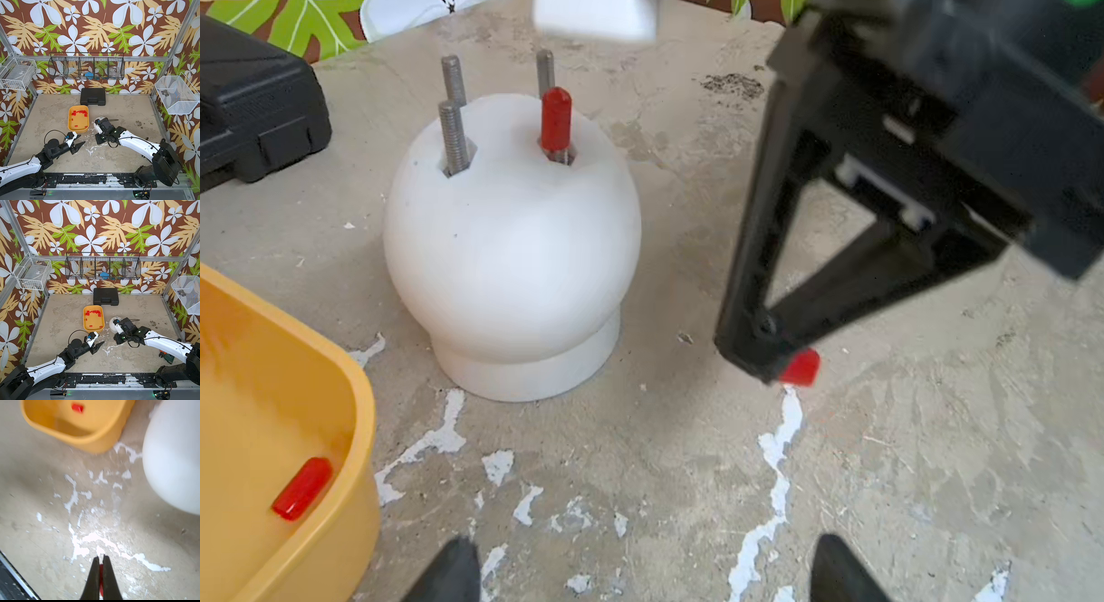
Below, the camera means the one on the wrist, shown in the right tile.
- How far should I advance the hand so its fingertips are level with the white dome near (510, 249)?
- roughly 14.9 centimeters
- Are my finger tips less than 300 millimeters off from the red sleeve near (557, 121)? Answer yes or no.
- yes
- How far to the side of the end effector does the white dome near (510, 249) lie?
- 5.5 centimeters left
